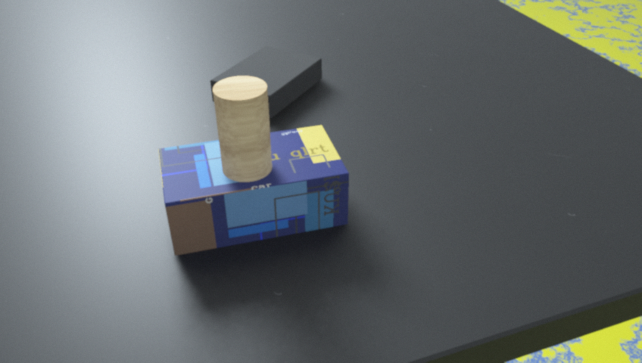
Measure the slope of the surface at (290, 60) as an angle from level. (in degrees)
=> roughly 0 deg
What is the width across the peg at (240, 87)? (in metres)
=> roughly 0.034 metres
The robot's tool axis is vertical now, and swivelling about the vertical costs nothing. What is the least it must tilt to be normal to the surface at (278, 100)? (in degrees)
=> roughly 90 deg
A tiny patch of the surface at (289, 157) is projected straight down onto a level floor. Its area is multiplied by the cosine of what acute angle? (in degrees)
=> roughly 0 deg
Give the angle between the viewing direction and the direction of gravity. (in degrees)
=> roughly 55 deg
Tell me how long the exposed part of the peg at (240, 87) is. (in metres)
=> roughly 0.061 metres
